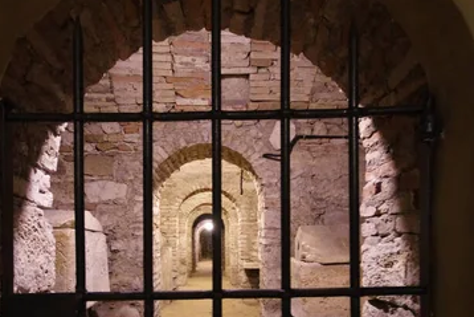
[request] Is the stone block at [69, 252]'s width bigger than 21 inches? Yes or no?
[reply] No.
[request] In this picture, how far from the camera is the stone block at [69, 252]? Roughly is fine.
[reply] 2.75 meters.
